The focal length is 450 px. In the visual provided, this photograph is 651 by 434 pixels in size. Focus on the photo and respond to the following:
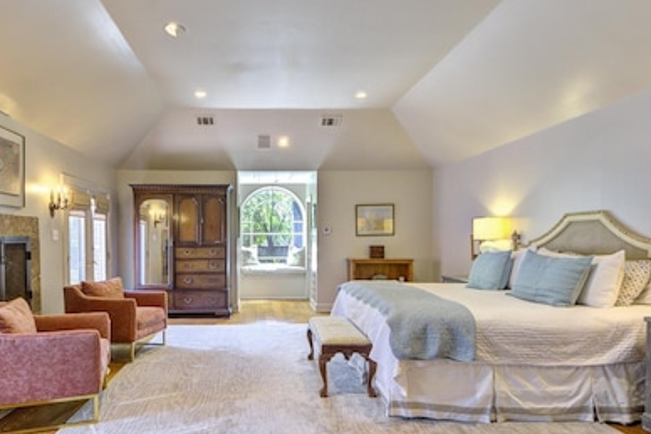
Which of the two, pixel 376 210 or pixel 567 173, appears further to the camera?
pixel 376 210

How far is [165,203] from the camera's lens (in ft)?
22.2

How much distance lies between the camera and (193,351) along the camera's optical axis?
469cm

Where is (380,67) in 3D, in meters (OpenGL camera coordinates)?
(0.52, 1.49, -4.81)

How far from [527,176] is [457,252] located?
6.19ft

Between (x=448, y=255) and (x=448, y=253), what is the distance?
0.09 ft

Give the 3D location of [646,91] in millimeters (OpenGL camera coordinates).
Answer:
(2405, 930, -3797)

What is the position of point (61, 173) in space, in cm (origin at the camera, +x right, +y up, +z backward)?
(-303, 49, -494)

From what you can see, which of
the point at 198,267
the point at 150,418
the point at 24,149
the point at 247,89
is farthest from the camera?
the point at 198,267

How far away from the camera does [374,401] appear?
335cm

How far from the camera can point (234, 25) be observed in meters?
3.76

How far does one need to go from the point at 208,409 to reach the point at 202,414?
3.8 inches

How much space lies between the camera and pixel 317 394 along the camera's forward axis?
3451mm

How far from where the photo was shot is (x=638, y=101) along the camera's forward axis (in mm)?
3871

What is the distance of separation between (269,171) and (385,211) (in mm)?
2051

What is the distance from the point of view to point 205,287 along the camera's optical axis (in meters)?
6.79

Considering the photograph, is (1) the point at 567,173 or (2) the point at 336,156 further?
(2) the point at 336,156

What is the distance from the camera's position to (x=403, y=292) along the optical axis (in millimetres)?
4093

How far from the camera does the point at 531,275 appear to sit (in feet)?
13.4

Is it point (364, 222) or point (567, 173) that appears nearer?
point (567, 173)

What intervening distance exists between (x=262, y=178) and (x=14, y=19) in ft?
19.9

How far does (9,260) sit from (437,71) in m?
4.58

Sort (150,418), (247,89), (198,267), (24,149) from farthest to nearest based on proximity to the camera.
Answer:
(198,267)
(247,89)
(24,149)
(150,418)
